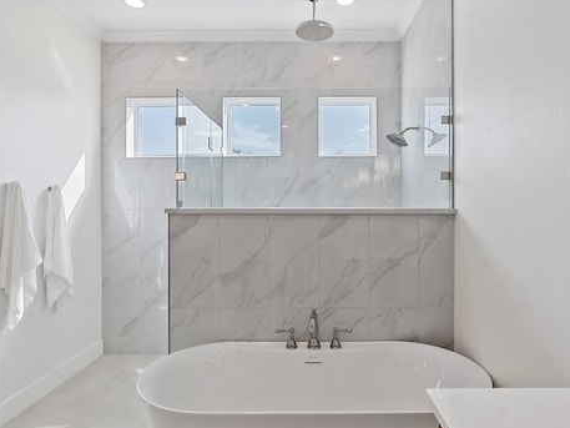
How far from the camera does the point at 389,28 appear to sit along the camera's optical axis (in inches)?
144

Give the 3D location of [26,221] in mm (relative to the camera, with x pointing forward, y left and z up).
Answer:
(2856, 1631, -42)

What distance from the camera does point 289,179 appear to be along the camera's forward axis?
9.11 ft

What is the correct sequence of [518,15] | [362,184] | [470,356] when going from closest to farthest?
[518,15], [470,356], [362,184]

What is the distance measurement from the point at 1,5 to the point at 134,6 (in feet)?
3.01

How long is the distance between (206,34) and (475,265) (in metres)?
3.05

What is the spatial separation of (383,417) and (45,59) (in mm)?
3242

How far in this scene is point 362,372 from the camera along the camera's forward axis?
2469 millimetres

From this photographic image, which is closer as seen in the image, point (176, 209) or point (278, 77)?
point (176, 209)

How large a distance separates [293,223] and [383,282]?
64 centimetres

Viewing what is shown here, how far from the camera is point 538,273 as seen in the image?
1.51 meters

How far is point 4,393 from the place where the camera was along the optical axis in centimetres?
285

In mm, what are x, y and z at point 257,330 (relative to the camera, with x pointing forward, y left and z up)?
(2615, 158, -688)

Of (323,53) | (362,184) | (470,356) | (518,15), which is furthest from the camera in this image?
(323,53)

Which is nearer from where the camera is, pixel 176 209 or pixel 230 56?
pixel 176 209

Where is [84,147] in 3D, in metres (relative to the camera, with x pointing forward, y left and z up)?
(3.74, 1.69, 0.56)

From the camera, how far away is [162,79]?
3.97 m

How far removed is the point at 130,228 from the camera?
4.00 meters

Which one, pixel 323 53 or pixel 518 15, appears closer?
pixel 518 15

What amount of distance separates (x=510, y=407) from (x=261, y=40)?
3.58m

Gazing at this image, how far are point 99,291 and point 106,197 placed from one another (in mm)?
832

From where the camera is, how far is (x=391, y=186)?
8.88 ft

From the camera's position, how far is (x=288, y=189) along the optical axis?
2735mm
